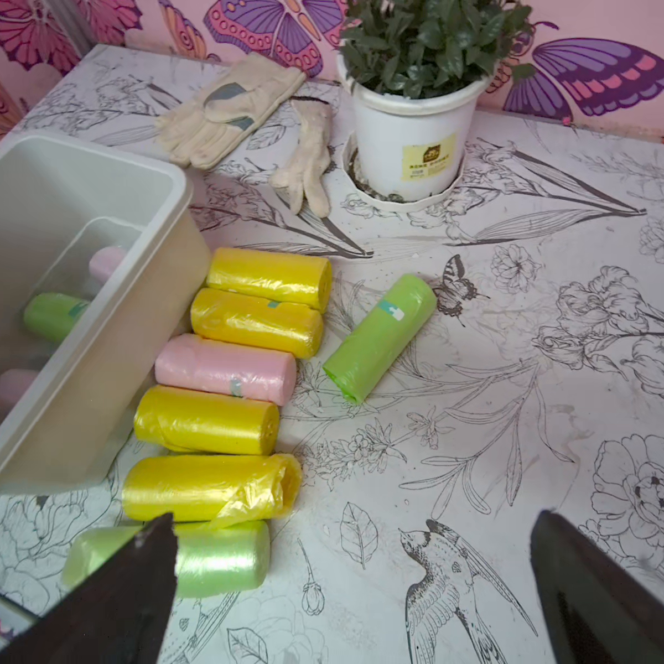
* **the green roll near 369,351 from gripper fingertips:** 27 cm
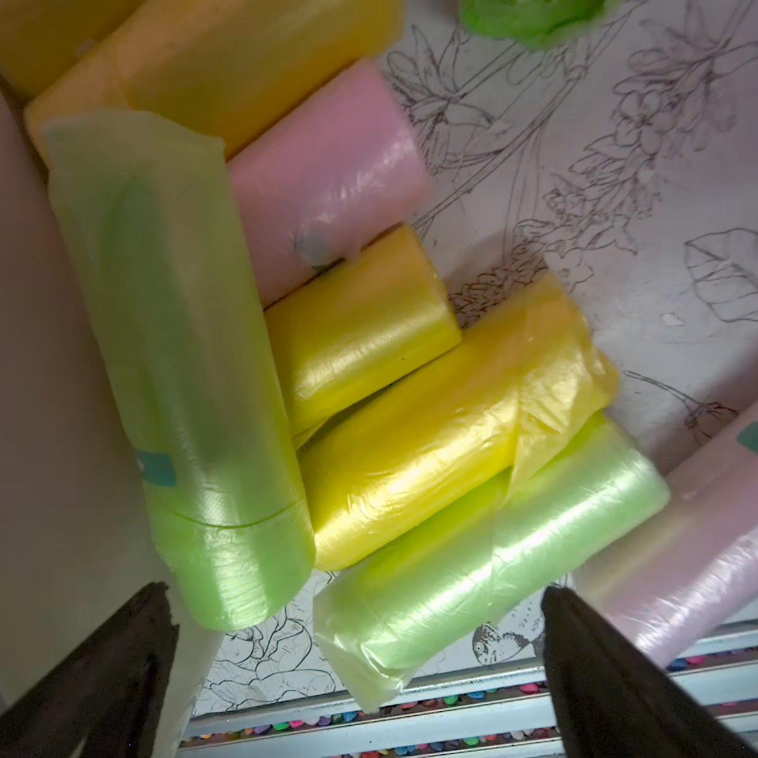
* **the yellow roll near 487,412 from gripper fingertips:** 8 cm
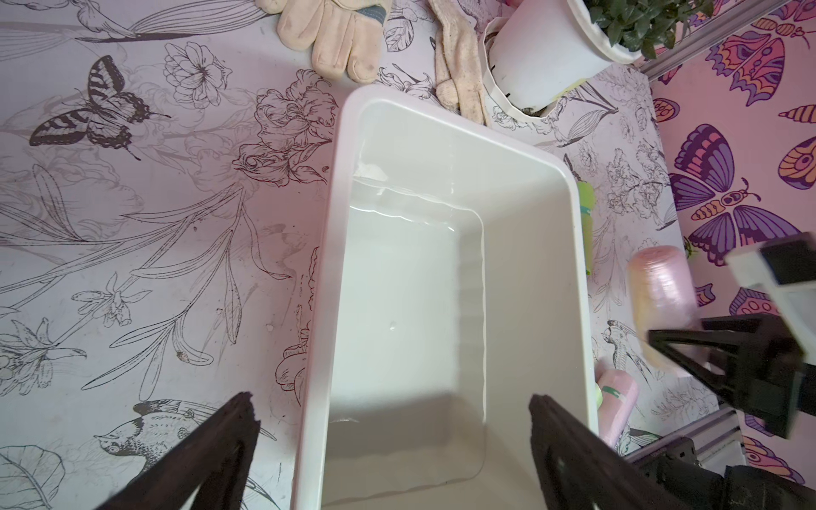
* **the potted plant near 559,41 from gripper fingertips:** 41 cm
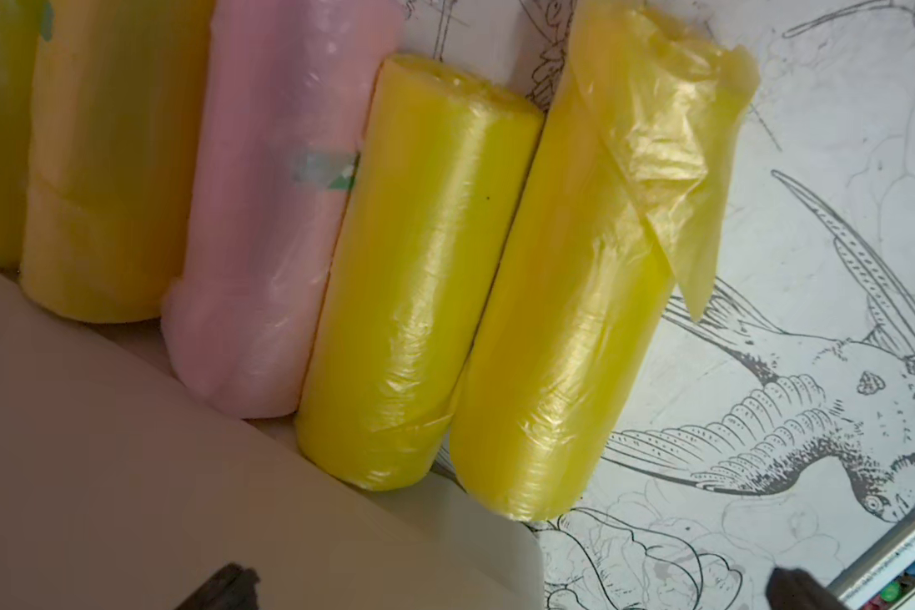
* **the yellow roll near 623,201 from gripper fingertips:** 9 cm
